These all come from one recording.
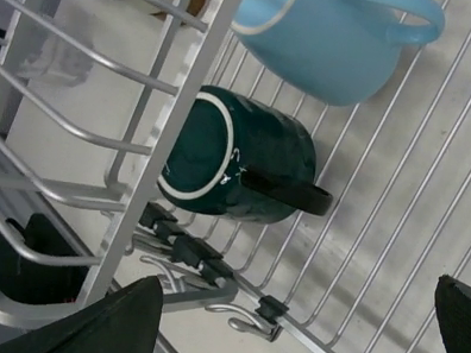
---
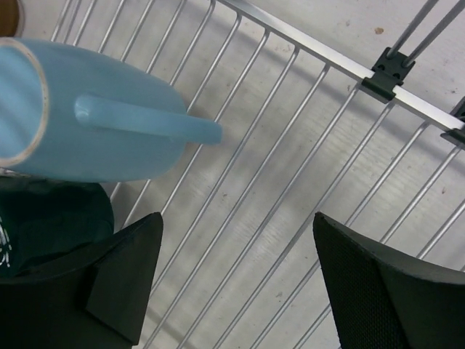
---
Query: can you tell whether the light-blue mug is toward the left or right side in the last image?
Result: left
